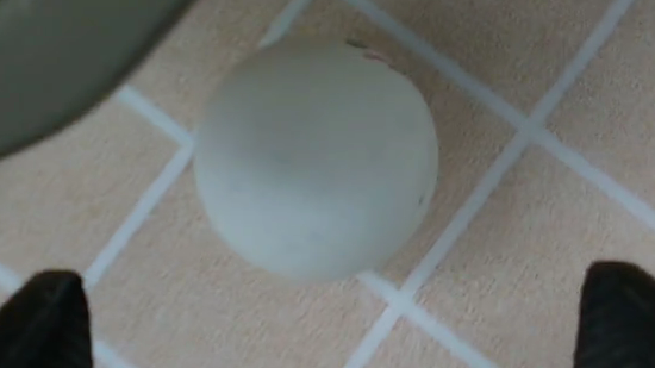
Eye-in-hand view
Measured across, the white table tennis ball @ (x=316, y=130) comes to four centimetres.
